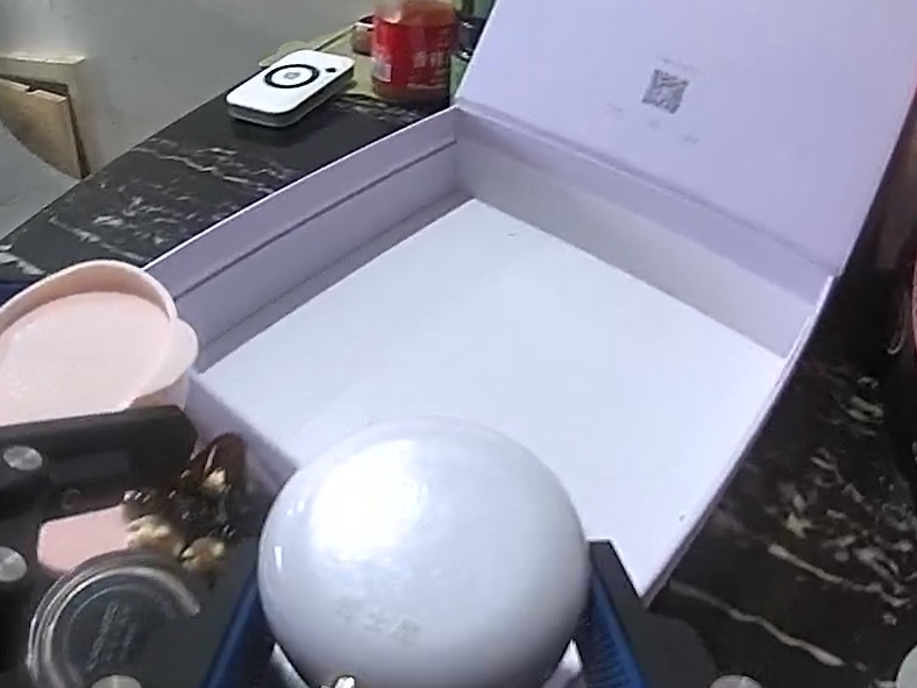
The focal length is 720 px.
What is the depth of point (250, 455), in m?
0.231
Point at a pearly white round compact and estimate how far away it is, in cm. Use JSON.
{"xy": [425, 559], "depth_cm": 9.7}
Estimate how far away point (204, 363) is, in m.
0.313
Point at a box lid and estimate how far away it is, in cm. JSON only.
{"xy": [716, 12], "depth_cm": 29.5}
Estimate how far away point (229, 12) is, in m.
0.689
